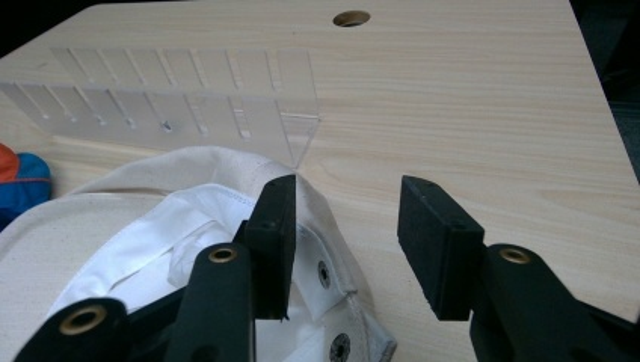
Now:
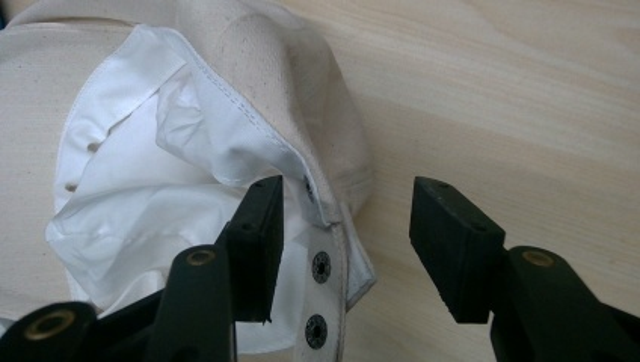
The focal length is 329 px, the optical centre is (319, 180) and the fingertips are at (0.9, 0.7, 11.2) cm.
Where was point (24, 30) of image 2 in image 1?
[76, 198]
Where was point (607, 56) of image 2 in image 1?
[541, 208]
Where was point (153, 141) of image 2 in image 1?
[162, 284]
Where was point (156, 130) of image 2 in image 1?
[167, 274]
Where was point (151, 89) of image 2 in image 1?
[165, 248]
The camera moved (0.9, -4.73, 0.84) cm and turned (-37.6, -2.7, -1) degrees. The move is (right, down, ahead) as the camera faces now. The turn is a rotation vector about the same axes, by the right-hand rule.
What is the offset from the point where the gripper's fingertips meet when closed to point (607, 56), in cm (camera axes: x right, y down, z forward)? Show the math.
In image 1: (541, 208)
Lens distortion: small
Without the rotation = (541, 208) rotated by (37.6, 2.7, 1) degrees = (610, -30)
Shift in y = -30 - 56 = -86 px
Pixels from centre = -30 - 180 = -210 px
Depth = (focal length * move down - pixels from centre * move ahead) / shift = (329 * (-4.73) - (-210) * 0.84) / (-86) = (-1556.17 - (-176.4)) / (-86) = -1379.77 / (-86) = 16.0 cm
Right of the camera = (x - centre x) * depth / focal length = (607 - 319) * 16.0 / 329 = 14.0 cm
Down from the camera = (y - centre y) * depth / focal length = (56 - 180) * 16.0 / 329 = -6.0 cm
Offset = (right, down, depth) - fingertips = (14.0, -6.0, 16.0) - (0.9, 0.7, 11.2) = (13.1, -6.7, 4.8) cm
Between the fingers? no
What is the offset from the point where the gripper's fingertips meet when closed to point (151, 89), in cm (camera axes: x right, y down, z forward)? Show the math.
In image 1: (165, 248)
Lens distortion: small
Without the rotation = (165, 248) rotated by (37.6, 2.7, 1) degrees = (172, 18)
Shift in y = 18 - 89 = -71 px
Pixels from centre = 18 - 180 = -162 px
Depth = (focal length * move down - pixels from centre * move ahead) / shift = (329 * (-4.73) - (-162) * 0.84) / (-71) = (-1556.17 - (-136.08)) / (-71) = -1420.09 / (-71) = 20.0 cm
Right of the camera = (x - centre x) * depth / focal length = (151 - 319) * 20.0 / 329 = -10.2 cm
Down from the camera = (y - centre y) * depth / focal length = (89 - 180) * 20.0 / 329 = -5.5 cm
Offset = (right, down, depth) - fingertips = (-10.2, -5.5, 20.0) - (0.9, 0.7, 11.2) = (-11.1, -6.2, 8.8) cm
Between the fingers? no
